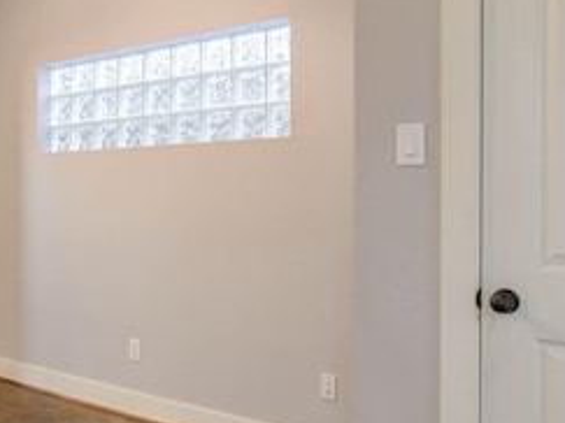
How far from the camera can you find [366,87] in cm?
198

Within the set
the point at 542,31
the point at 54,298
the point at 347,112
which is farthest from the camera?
the point at 54,298

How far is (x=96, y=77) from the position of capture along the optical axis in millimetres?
3686

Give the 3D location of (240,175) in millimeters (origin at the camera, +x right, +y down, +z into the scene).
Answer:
(-227, -177, 3145)

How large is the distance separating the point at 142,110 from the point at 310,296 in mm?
1408

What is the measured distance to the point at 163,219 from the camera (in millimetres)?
3365

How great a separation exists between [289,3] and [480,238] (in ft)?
5.38

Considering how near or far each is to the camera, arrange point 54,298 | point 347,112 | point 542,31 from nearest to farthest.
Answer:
point 542,31
point 347,112
point 54,298

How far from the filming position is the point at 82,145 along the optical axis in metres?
3.72

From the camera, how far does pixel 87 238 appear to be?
362cm

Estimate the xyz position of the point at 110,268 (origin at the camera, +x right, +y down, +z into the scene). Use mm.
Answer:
(-994, 324, 3542)

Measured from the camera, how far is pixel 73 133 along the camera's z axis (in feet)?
12.4

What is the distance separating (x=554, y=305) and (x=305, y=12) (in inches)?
68.8

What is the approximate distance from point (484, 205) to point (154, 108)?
2113mm

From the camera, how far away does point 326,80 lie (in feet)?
9.70

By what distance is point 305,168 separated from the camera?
2994 mm

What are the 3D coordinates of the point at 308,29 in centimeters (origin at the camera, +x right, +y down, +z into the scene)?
(9, -83, 299)

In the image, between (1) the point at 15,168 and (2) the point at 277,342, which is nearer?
(2) the point at 277,342

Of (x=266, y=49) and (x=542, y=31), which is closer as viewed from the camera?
(x=542, y=31)

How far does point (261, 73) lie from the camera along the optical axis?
3.17 m

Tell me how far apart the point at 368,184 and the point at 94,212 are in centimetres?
210

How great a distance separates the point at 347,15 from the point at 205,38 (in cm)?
78

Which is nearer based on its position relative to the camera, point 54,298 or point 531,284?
point 531,284
